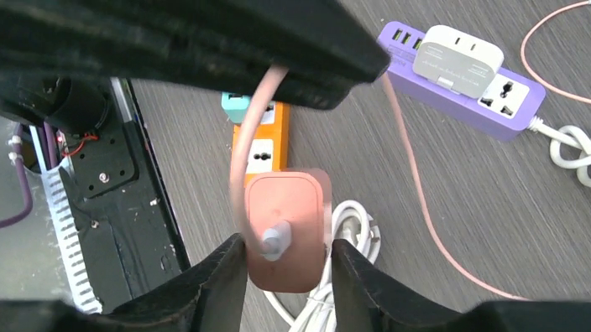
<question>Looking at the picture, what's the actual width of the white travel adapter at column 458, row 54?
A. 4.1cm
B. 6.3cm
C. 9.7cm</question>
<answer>B.</answer>
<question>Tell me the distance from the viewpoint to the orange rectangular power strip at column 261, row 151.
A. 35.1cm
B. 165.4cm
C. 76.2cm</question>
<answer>A.</answer>
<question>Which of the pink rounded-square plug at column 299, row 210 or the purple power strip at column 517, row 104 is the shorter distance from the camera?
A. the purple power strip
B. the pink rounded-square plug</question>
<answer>B.</answer>
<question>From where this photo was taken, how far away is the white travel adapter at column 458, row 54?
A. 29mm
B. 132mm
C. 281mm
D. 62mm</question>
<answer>C.</answer>
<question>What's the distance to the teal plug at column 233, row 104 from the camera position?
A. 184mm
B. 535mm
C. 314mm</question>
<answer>C.</answer>
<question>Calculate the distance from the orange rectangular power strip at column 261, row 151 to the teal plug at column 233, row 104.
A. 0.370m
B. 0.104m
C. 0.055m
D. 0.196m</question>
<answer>C.</answer>
